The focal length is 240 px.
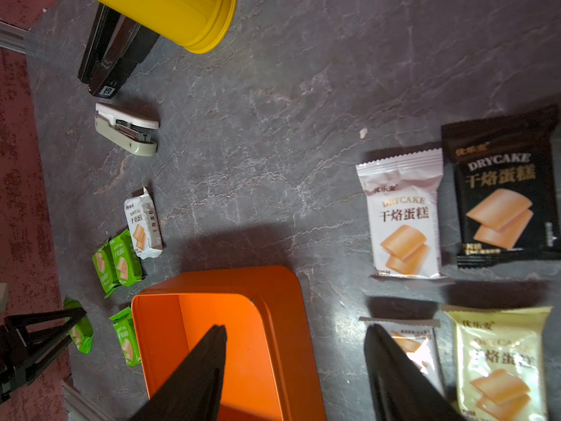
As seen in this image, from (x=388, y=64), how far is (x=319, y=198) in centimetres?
10.8

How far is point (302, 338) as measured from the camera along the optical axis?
21.5cm

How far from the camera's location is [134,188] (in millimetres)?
356

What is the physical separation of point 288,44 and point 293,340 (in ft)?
0.785

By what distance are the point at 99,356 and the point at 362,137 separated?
1.973ft

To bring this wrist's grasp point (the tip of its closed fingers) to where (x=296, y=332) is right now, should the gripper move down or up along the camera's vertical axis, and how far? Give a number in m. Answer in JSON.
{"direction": "down", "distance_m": 0.050}

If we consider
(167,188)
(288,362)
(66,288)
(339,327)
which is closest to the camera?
(288,362)

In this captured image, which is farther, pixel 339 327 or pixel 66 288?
pixel 66 288

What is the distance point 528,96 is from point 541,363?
0.148m

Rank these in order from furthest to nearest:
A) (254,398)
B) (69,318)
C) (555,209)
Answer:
(69,318) > (254,398) > (555,209)

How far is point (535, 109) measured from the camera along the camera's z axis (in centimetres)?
13.1

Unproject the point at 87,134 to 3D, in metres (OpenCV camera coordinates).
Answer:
(-0.323, -0.119, 0.411)

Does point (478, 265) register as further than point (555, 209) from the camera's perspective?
Yes

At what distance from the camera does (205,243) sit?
29.0 centimetres

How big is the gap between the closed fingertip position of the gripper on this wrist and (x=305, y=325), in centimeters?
13.9

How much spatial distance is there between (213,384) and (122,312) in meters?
0.389

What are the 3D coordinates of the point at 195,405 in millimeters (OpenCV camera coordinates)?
(-26, 57, 76)

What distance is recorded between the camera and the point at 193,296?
30.8 centimetres

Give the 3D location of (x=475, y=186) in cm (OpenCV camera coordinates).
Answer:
(11.9, -1.4, 13.8)

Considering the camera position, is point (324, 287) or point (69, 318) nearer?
point (324, 287)

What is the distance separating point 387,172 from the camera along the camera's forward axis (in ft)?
0.553

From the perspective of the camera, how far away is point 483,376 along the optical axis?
0.148 m

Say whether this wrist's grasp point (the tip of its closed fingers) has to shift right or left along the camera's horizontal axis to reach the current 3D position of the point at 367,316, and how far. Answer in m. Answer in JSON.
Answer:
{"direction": "right", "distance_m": 0.066}

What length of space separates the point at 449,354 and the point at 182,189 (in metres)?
0.305

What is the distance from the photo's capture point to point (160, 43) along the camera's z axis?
0.956 ft

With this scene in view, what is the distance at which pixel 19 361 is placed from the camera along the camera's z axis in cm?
31.5

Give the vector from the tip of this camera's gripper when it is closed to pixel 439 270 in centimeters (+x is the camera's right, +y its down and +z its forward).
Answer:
(9.9, -1.3, 5.4)
